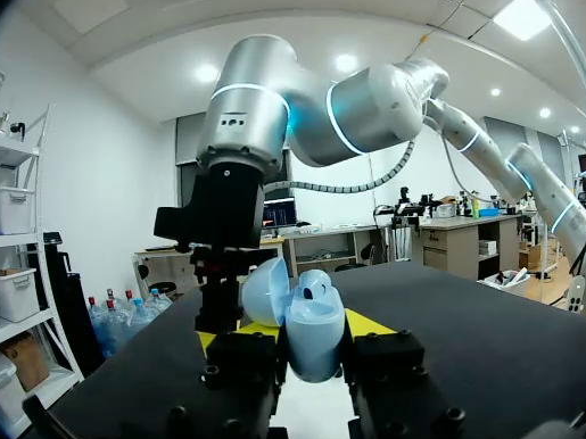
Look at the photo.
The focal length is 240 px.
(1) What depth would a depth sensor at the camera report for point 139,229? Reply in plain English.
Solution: 245 cm or so.
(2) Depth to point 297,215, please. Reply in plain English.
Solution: 297 cm from the camera.
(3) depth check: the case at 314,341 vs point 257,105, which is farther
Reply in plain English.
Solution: Point 257,105 is farther.
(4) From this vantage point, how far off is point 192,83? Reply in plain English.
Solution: Approximately 215 cm.
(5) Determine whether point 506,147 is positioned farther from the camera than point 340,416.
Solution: yep
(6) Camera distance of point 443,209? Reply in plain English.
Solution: 239 cm.
